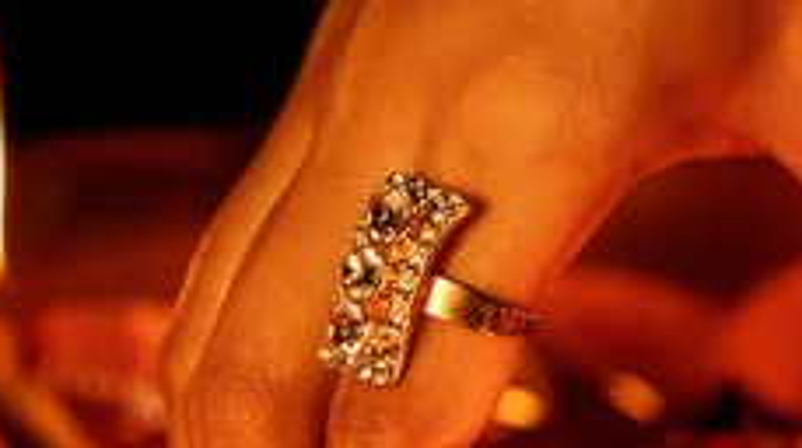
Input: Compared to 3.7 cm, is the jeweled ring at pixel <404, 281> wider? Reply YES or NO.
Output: NO.
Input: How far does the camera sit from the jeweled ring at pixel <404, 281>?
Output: Approximately 51.5 cm.
